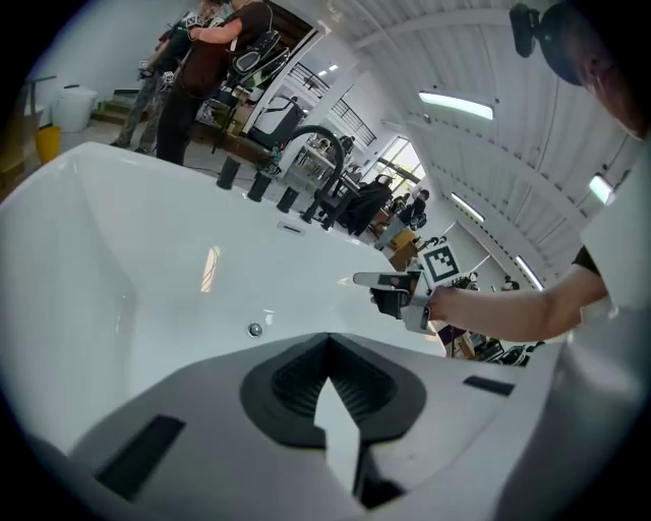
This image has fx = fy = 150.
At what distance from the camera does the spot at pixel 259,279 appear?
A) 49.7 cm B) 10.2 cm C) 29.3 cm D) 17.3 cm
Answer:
C
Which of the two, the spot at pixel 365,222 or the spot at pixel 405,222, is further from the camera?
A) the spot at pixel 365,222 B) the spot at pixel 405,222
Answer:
B
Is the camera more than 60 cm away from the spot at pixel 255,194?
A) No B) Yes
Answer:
A
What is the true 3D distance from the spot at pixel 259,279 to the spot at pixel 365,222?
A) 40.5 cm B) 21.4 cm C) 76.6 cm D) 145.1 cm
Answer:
D
